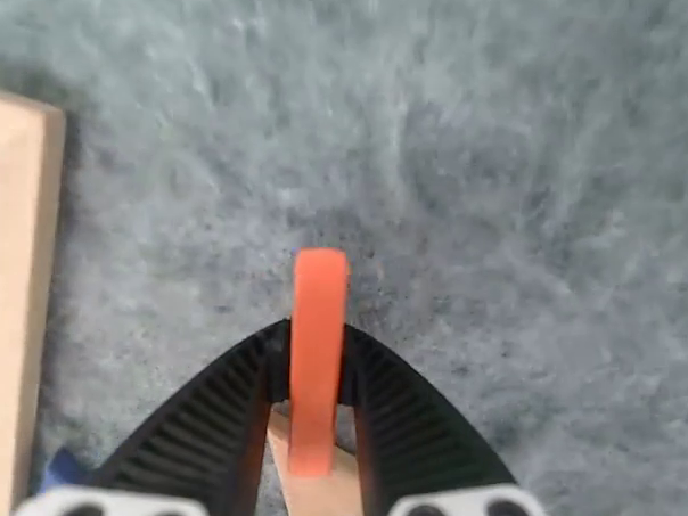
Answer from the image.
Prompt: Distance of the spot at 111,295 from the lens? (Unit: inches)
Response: Around 4.8 inches.

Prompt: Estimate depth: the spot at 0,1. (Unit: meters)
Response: Around 0.099 meters.

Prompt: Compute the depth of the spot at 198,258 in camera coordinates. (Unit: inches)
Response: The spot at 198,258 sits about 4.7 inches away.

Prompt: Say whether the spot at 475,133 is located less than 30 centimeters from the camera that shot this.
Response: yes

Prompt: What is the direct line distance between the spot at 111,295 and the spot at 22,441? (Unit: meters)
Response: Best guess: 0.046 meters.

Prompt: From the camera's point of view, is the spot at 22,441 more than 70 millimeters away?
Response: yes

